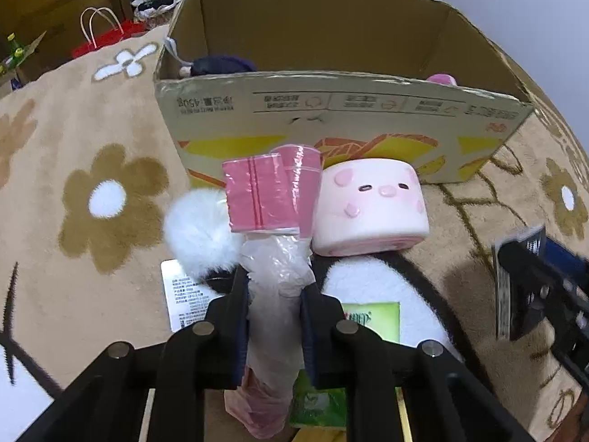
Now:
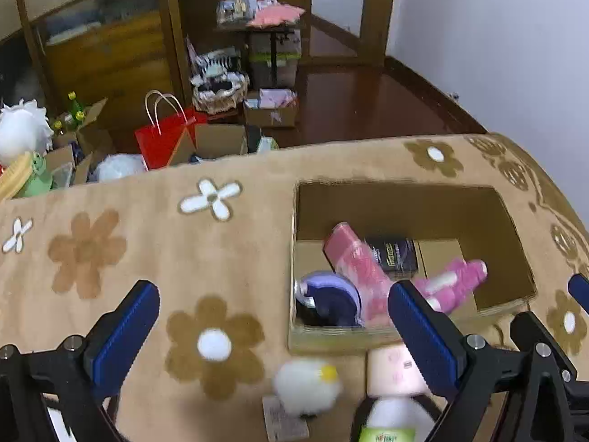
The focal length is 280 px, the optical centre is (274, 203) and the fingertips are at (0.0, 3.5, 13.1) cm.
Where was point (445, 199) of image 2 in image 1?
[388, 9]
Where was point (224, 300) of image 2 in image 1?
[123, 146]
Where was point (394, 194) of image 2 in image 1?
out of view
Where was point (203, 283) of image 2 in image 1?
[103, 136]
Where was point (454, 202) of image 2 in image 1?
[403, 16]
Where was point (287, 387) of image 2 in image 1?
[178, 229]
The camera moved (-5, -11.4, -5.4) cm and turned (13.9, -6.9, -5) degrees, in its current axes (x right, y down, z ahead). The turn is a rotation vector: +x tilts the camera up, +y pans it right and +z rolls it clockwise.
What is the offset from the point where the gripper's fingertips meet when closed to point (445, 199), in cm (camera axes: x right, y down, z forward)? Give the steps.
Same point in image 1: (388, 9)
Lens distortion: too large to triangulate
Depth by eye ≈ 27.4 cm
Right of the camera ≈ 19.3 cm
Down from the camera ≈ -0.4 cm
From the fingertips = (right, down, depth) − fingertips = (19.3, -0.4, 27.4) − (0.0, 3.5, 13.1) = (19.3, -3.9, 14.3) cm
Between the fingers? no
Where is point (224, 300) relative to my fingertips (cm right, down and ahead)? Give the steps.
Same point in image 1: (123, 146)
Lens distortion: too large to triangulate
Depth by eye ≈ 30.0 cm
Right of the camera ≈ -5.7 cm
Down from the camera ≈ 11.0 cm
From the fingertips = (right, down, depth) − fingertips = (-5.7, 11.0, 30.0) − (0.0, 3.5, 13.1) = (-5.7, 7.5, 16.9) cm
Between the fingers? no
